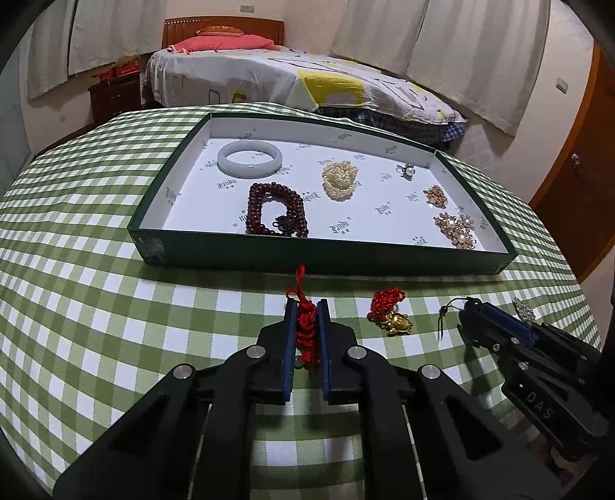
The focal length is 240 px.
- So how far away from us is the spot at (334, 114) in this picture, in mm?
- About 530 mm from the camera.
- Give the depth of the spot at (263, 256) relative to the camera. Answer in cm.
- Maybe 14 cm.
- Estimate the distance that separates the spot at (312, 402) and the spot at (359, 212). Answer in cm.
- Just about 16 cm.
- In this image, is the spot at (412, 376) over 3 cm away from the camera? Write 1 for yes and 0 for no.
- 1
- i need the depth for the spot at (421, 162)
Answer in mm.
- It's roughly 318 mm from the lens.
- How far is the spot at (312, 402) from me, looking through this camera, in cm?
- The camera is 10 cm from the spot at (312, 402).
